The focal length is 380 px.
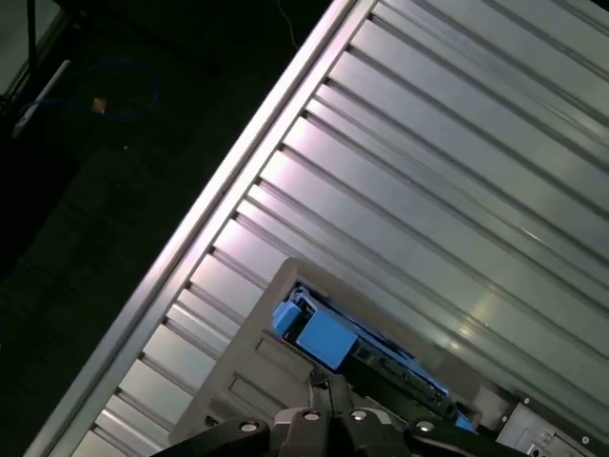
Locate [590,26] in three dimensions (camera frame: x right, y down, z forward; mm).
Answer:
(278, -201, 362)

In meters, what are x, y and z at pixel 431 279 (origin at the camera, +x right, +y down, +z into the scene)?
(0.121, 0.044, 0.358)

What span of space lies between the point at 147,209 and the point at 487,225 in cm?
101.0

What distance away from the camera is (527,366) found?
0.35 m

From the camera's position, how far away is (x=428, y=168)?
364mm

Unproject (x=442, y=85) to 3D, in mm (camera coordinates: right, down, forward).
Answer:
(136, -145, 367)

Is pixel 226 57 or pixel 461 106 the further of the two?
pixel 226 57

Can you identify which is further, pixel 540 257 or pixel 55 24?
pixel 55 24

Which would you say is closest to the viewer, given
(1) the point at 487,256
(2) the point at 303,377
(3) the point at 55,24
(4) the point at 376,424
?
(4) the point at 376,424

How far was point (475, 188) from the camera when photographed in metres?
0.36

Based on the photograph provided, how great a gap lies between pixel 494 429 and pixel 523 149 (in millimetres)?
269

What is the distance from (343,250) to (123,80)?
1.12 metres

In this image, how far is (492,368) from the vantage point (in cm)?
35.5

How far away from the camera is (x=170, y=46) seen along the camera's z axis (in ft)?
3.72

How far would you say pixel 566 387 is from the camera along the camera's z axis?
1.164 ft

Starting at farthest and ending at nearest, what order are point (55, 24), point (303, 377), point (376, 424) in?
point (55, 24) → point (303, 377) → point (376, 424)

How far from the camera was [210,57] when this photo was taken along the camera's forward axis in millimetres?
1169

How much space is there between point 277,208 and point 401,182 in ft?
0.40

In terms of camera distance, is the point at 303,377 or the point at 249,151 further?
the point at 249,151

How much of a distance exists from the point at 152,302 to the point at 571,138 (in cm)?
43.7

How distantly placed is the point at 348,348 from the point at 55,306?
120.8 centimetres

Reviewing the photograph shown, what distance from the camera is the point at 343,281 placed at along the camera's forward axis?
0.36 metres

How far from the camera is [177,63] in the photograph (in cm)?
116.6
